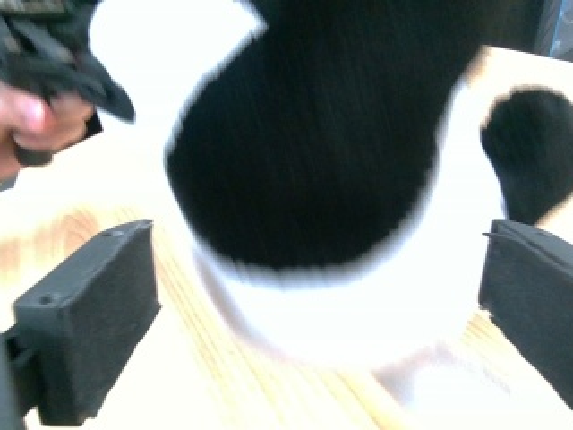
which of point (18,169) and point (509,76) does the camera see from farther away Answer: Point (509,76)
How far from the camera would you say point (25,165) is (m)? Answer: Around 0.276 m
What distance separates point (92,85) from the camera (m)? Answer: Around 0.180 m
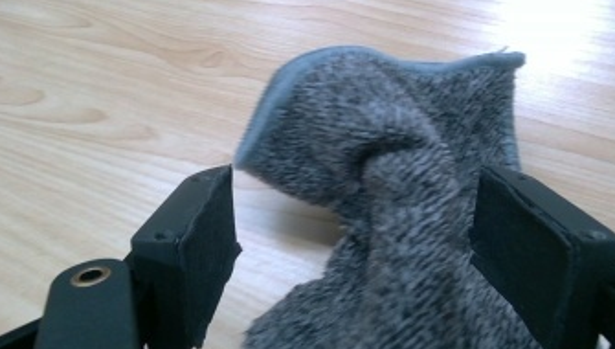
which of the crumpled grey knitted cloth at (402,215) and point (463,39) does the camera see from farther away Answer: Point (463,39)
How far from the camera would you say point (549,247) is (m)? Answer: Around 0.069 m
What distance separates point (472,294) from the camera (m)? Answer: Around 0.118 m
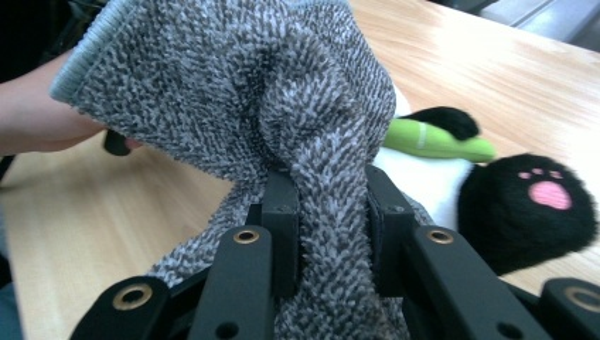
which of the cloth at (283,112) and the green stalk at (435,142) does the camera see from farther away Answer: The green stalk
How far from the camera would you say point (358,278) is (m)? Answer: Around 0.074 m
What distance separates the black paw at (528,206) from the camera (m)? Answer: Around 0.118 m
